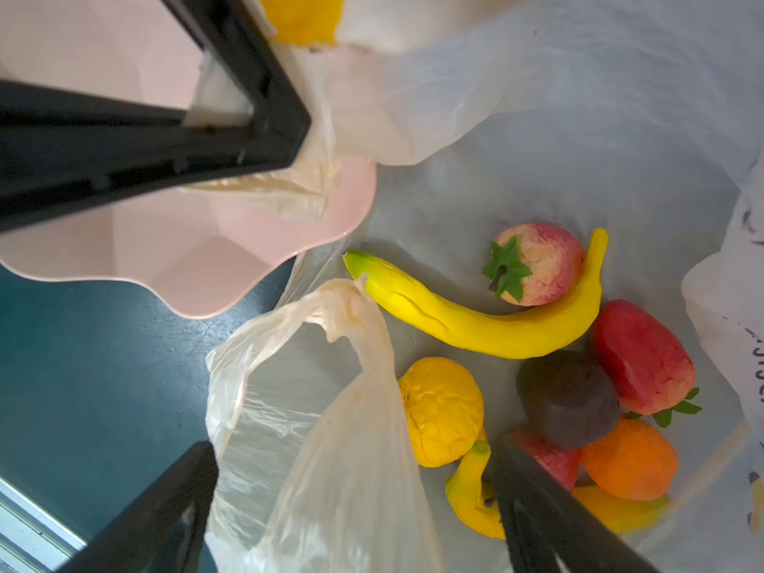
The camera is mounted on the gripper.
### Is the reddish fruit at pixel (x=642, y=355) lost if only the left half of the frame is kept?
Options: yes | no
yes

### Hit the glossy pinkish scalloped plate at pixel (x=196, y=245) from its left side, as seen in the image: would it move toward the picture's middle?
Options: no | yes
yes

### Gust hitting the banana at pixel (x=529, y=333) on its outward-facing side: would it move left or right in the photo?
Options: left | right
left

